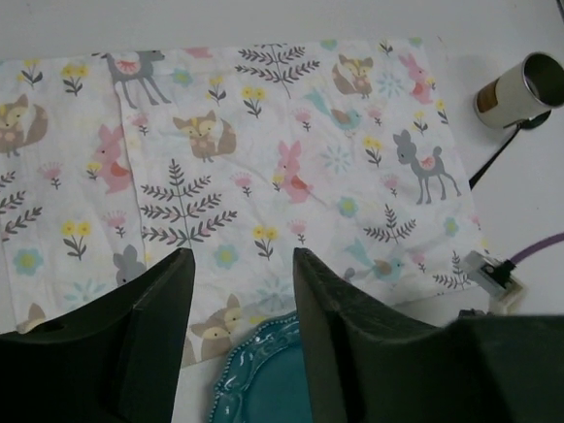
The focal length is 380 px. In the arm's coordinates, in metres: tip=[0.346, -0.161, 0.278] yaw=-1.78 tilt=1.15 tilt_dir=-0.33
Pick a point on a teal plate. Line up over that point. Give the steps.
Teal plate: pixel (260, 389)
Spot straight below the gripper: (189, 288)
Error right in the image ~ 0.076 m
Error up in the image ~ -0.101 m
Image right, in the arm's axes = (cos(yaw), sin(yaw)) = (cos(-1.78), sin(-1.78)) = (-0.208, -0.978)
Image up, in the arm's axes = (-sin(yaw), cos(yaw)) = (0.978, -0.208)
Move = error right * image right + error up * image up = 0.076 * (-0.208, -0.978) + (-0.101) * (0.978, -0.208) = (-0.115, -0.053) m
Target = tip + move = (0.346, -0.161) + (-0.115, -0.053) = (0.231, -0.214) m
Length of the move = sqrt((-0.115)**2 + (-0.053)**2) = 0.127 m
Lined up already (within 0.02 m)? 0.127 >= 0.02, so no
